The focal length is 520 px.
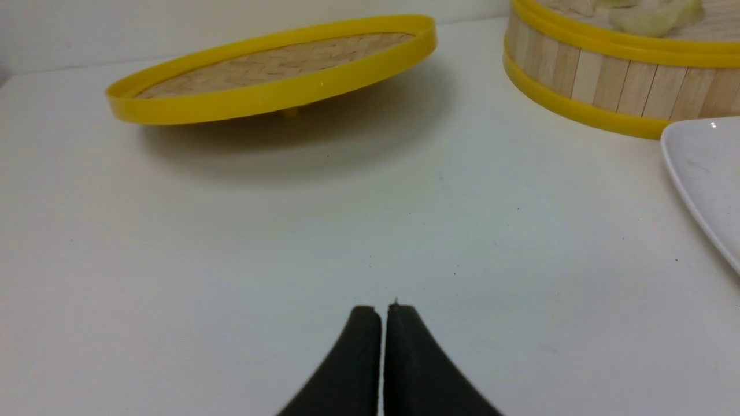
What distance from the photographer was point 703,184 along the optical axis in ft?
1.109

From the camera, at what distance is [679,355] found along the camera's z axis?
259mm

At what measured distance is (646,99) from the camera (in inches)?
14.77

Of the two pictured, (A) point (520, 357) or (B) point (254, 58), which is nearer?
(A) point (520, 357)

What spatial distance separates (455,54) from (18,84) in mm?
443

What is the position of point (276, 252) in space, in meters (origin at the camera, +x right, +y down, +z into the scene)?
(-0.060, 0.024, 0.329)

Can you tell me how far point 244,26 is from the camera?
1.789 feet

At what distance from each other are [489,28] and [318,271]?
0.372m

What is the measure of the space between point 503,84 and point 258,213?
0.252 m

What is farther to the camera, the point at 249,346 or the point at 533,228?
the point at 533,228

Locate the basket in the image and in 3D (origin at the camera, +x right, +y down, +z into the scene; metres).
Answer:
(584, 73), at (0.157, -0.105, 0.389)

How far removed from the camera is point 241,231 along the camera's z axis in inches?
13.55

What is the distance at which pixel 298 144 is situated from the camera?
0.416m

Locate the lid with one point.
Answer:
[272, 81]

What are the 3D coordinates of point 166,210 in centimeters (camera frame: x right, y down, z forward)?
(-14.3, -0.3, 36.5)

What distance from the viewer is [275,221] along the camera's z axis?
0.351 metres

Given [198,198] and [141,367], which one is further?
[198,198]

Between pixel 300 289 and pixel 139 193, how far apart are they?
161 mm

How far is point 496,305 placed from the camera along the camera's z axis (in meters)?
0.288
